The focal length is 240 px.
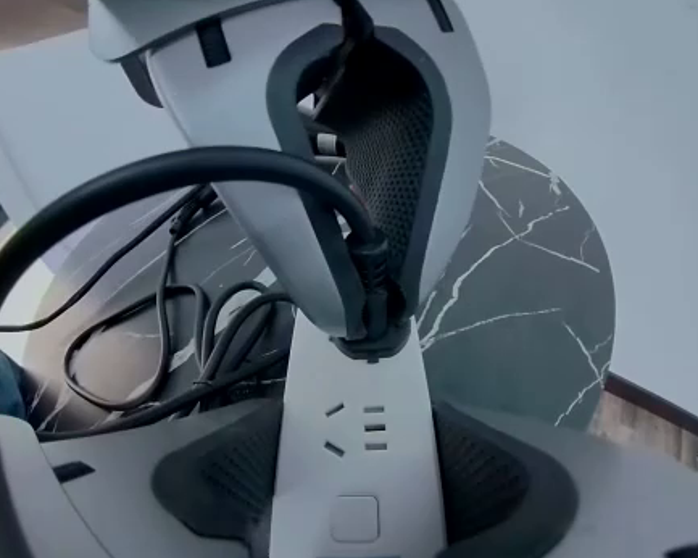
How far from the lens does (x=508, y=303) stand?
0.128 m

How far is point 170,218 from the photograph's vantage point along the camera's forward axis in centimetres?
26.2

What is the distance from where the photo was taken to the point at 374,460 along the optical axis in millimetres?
55

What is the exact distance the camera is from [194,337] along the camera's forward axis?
0.134 m

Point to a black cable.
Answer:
(95, 210)

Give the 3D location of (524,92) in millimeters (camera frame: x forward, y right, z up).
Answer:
(334, 335, 366)

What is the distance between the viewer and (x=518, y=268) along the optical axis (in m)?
0.145

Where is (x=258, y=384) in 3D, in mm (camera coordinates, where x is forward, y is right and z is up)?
(117, -47, -55)

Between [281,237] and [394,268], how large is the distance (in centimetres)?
4.3

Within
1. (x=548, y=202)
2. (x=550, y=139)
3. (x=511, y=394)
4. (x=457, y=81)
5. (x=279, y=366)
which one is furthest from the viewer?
(x=550, y=139)

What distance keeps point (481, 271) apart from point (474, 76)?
0.376 feet

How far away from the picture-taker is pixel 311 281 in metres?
0.082

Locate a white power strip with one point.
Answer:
[355, 510]

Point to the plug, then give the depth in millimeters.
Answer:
[368, 313], 96 millimeters

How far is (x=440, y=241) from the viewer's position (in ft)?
0.295

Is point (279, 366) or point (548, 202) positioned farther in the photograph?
point (548, 202)

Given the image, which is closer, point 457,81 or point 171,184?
point 171,184

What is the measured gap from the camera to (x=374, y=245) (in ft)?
0.275

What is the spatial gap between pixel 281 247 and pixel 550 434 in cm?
8.4

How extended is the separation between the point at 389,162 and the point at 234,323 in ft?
0.378
